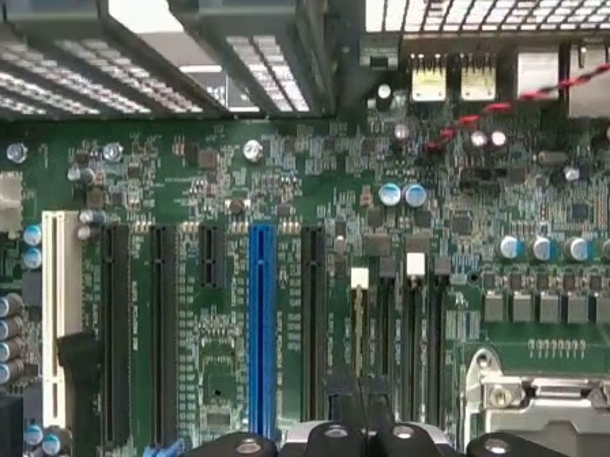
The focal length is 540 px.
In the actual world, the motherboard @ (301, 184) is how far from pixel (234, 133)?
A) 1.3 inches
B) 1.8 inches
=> A) 1.3 inches
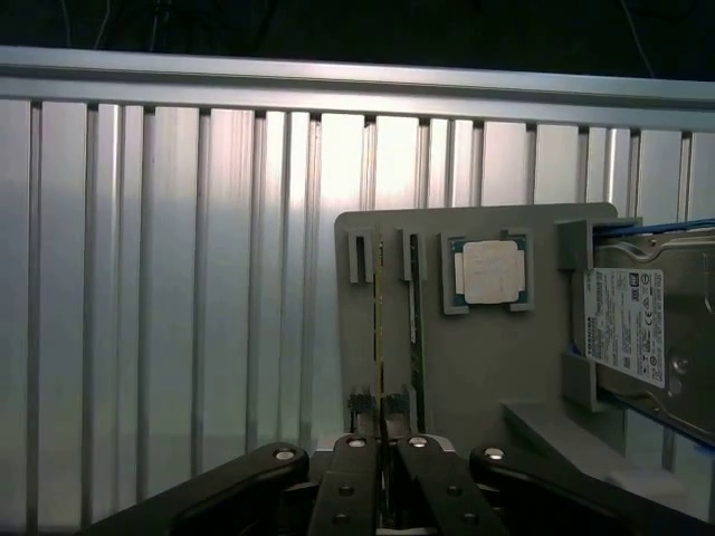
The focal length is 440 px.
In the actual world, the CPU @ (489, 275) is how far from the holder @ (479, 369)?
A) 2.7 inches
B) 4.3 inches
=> A) 2.7 inches
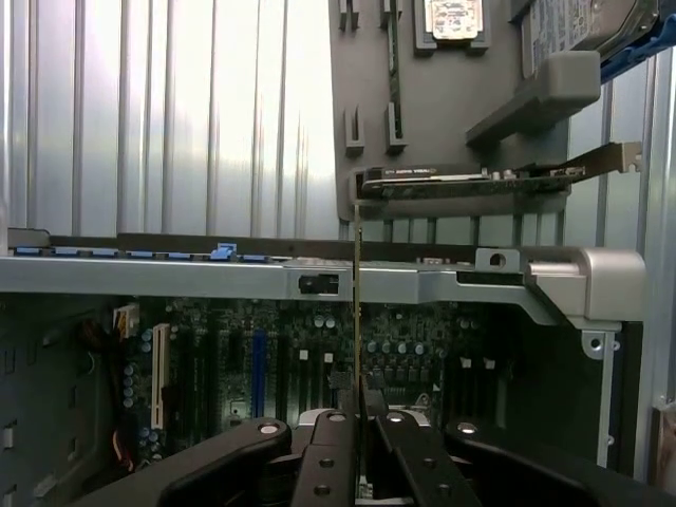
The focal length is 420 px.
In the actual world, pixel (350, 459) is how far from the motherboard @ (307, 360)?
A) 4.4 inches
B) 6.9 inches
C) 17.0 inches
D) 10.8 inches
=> D) 10.8 inches
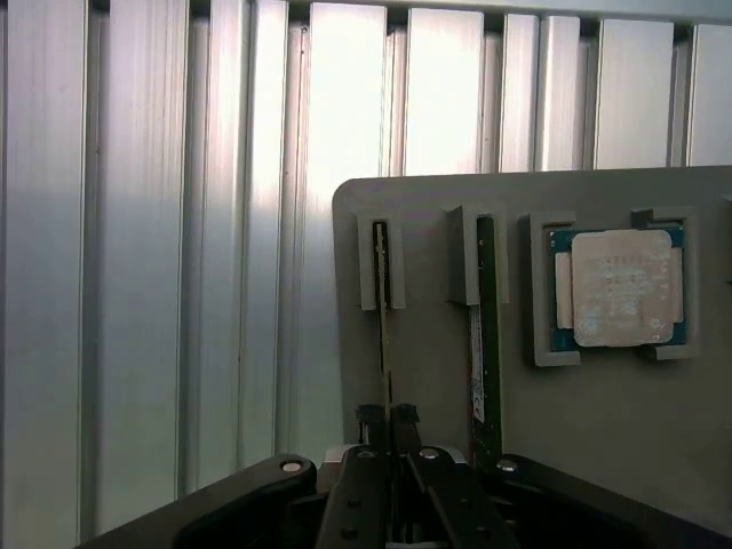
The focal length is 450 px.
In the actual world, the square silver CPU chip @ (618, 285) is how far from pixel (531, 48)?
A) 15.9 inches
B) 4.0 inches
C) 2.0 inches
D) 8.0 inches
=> B) 4.0 inches
